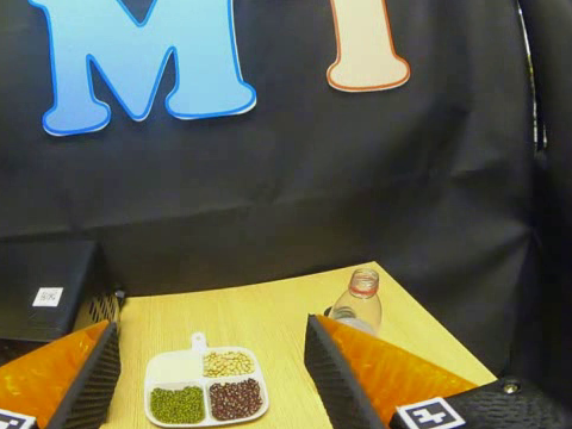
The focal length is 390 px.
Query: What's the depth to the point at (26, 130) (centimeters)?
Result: approximately 43.7 cm
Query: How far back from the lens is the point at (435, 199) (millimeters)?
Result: approximately 694 mm
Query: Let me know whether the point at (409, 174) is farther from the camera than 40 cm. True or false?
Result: true
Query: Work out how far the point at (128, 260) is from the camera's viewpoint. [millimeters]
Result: approximately 573 mm
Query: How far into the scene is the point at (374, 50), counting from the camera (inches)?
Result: approximately 21.6 in
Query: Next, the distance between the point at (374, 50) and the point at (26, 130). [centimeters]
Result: approximately 55.5 cm
